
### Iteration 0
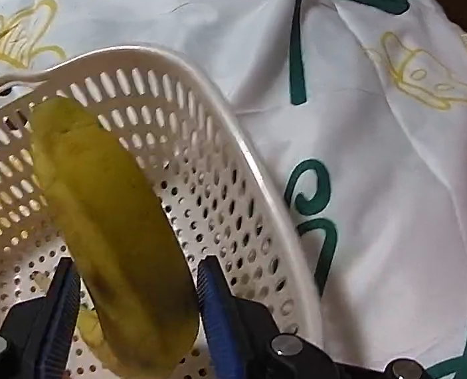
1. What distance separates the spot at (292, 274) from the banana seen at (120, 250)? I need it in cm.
I'd say 5.2cm.
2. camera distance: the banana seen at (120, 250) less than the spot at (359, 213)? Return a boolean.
true

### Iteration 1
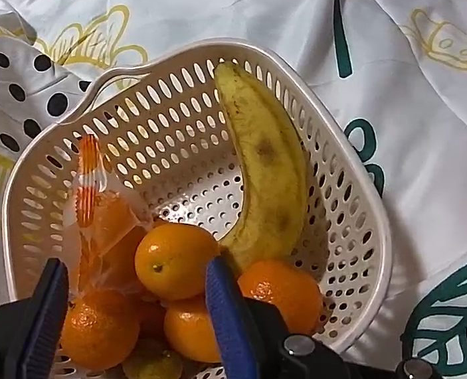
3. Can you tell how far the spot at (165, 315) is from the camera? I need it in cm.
19.3cm.

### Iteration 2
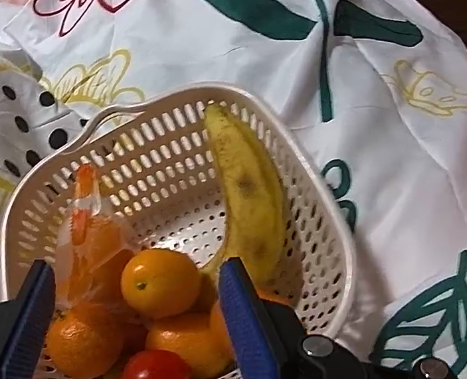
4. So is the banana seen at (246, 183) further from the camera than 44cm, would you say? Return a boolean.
false
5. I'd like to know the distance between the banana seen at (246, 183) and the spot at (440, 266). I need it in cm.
I'd say 11.0cm.
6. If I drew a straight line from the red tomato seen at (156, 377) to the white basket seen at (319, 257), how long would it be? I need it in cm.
approx 9.4cm
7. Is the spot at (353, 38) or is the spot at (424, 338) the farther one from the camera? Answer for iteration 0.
My answer is the spot at (353, 38).
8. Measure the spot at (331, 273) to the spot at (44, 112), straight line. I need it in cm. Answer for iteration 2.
About 28.0cm apart.
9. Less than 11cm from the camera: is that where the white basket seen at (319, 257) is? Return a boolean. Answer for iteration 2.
false
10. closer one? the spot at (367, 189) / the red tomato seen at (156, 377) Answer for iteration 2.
It looks like the red tomato seen at (156, 377) is nearer.
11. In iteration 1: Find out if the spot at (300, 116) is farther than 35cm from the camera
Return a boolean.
false
